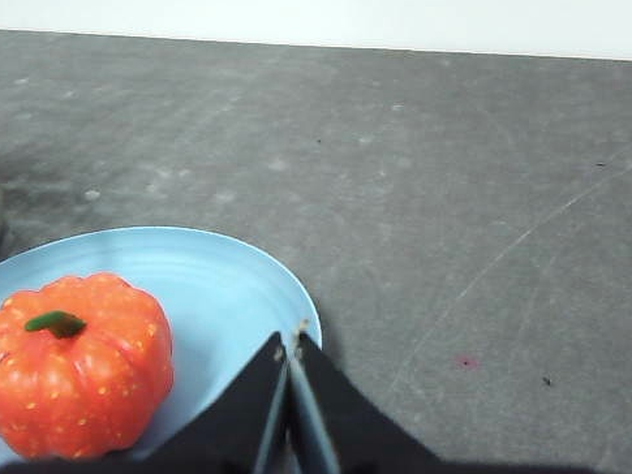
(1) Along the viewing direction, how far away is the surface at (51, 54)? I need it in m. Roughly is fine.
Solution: The z-distance from the camera to the surface at (51, 54) is 0.74 m.
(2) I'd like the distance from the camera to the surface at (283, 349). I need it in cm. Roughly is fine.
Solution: Seen from the camera, the surface at (283, 349) lies at a depth of 12 cm.
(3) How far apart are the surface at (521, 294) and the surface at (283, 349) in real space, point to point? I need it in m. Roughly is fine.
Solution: The segment joining the surface at (521, 294) and the surface at (283, 349) has a length of 0.25 m.
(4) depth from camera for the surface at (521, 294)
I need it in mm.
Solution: The depth of the surface at (521, 294) is 336 mm.
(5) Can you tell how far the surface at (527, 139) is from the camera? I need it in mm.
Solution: Relative to the camera, the surface at (527, 139) sits at a depth of 506 mm.
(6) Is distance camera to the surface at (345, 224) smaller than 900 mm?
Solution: Yep.
